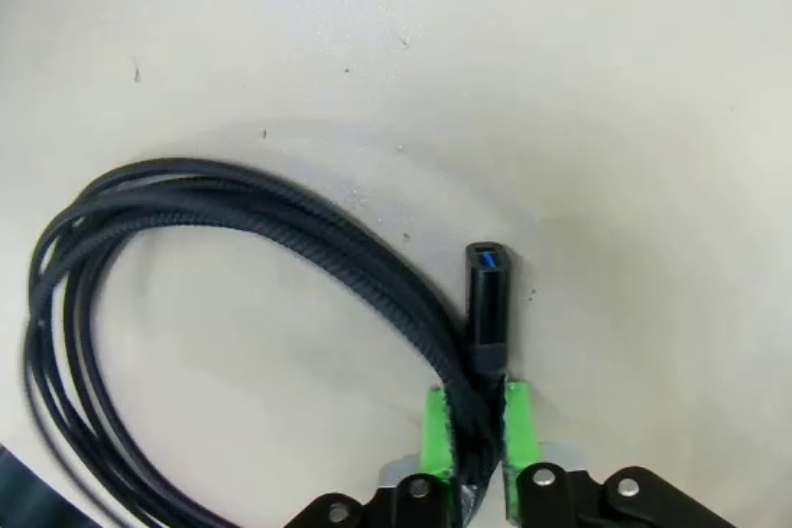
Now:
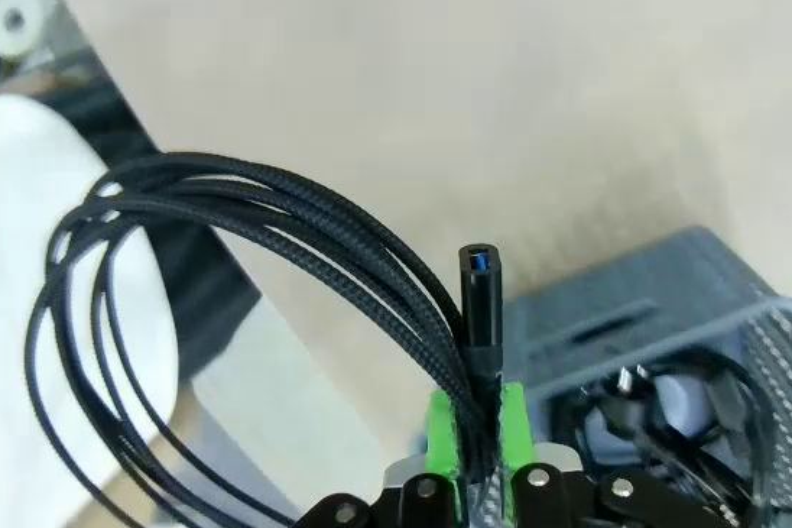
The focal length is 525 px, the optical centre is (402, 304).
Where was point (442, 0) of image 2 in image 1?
[565, 322]
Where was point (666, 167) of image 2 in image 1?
out of view
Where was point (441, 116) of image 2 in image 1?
hidden
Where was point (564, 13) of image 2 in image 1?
[790, 266]
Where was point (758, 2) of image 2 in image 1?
out of view
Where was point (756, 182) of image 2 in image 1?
out of view
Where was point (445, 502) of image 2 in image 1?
on the gripper
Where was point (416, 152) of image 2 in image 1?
out of view
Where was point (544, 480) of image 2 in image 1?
on the gripper
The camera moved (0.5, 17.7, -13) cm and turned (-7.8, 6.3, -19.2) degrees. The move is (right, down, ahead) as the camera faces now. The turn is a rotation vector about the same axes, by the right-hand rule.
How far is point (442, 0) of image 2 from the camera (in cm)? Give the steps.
In image 1: (565, 322)
Lens distortion: too large to triangulate
Depth ~ 27.4 cm
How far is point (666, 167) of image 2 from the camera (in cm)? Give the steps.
In image 1: out of view, so can't triangulate
Depth ~ 29.8 cm
